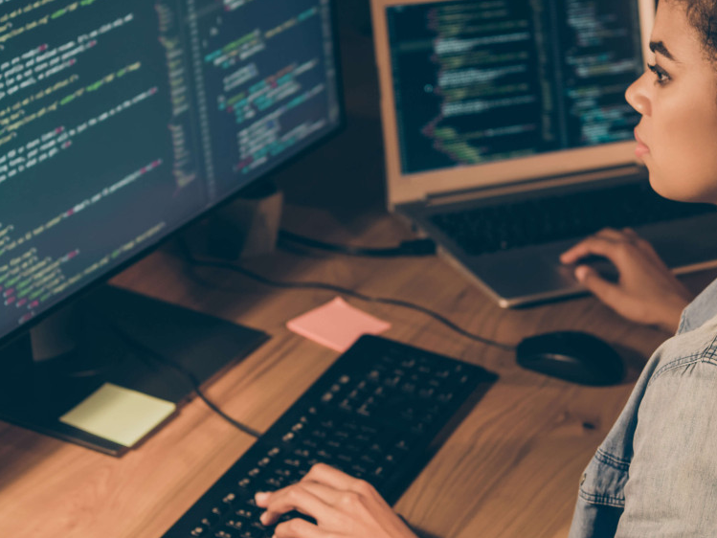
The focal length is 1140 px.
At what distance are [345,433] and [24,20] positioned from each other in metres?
0.41

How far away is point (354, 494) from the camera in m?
0.89

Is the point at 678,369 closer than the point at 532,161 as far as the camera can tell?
Yes

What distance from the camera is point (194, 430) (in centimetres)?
103

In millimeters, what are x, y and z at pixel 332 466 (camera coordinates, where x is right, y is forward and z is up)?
(-19, 948, -161)

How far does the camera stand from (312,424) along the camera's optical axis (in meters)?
1.00

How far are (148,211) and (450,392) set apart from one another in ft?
1.06

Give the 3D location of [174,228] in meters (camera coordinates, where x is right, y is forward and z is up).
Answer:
(-0.17, 1.13, 0.04)

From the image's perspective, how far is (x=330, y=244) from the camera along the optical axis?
133 centimetres

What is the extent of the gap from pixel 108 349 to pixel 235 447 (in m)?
0.19

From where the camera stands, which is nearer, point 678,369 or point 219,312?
point 678,369

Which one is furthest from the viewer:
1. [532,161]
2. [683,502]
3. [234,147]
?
[532,161]

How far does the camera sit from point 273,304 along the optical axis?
122 cm

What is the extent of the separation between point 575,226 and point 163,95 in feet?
1.68

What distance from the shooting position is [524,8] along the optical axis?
1.38m

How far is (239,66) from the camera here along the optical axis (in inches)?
45.1

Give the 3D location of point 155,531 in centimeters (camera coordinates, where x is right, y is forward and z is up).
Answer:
(-15, 92, -20)

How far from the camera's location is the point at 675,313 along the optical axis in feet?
3.82

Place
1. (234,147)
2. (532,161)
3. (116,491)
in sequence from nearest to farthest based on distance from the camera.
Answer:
1. (116,491)
2. (234,147)
3. (532,161)

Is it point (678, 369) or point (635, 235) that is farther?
point (635, 235)

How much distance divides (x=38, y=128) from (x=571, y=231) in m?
0.62

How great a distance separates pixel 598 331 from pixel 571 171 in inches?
12.6

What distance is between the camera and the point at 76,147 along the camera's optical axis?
3.24 ft
